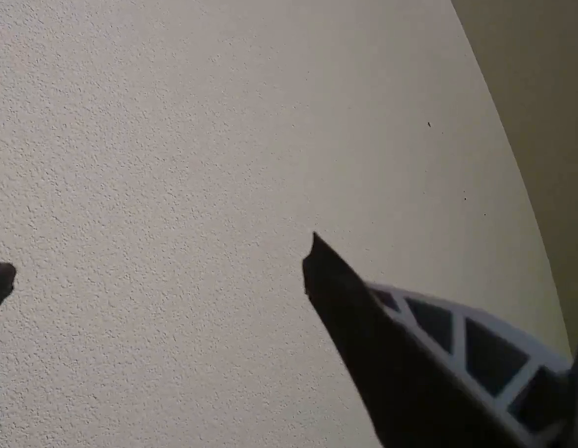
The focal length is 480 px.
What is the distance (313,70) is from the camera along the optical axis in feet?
2.412

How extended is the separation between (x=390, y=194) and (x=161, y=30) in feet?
1.684

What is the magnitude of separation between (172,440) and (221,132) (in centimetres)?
31.2

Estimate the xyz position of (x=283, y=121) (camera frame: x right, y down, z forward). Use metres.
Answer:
(-0.002, -0.132, 0.635)

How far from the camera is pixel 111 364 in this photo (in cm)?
37.0

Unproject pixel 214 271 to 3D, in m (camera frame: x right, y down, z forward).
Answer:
(-0.070, 0.049, 0.483)

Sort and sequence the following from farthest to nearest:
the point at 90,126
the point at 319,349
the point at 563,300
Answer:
the point at 563,300, the point at 319,349, the point at 90,126

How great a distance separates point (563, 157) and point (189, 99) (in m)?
1.663

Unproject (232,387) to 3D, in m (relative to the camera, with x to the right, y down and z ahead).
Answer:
(-0.050, 0.159, 0.480)

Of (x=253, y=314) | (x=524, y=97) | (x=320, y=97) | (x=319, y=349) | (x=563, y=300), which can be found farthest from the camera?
(x=563, y=300)

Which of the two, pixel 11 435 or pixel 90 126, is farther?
pixel 90 126

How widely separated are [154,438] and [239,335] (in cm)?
13.6

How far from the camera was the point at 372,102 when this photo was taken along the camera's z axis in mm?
889

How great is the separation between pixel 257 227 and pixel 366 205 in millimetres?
278

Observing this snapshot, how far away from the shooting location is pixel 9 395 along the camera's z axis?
0.299 metres

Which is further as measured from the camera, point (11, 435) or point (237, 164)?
point (237, 164)

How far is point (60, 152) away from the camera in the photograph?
355mm

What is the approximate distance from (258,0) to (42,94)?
40.1 centimetres

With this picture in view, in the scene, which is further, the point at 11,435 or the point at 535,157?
the point at 535,157

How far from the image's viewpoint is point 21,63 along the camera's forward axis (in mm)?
335

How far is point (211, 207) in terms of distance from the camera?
49.6 centimetres

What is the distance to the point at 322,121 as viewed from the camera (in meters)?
0.722

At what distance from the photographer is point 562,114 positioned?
1.698 metres
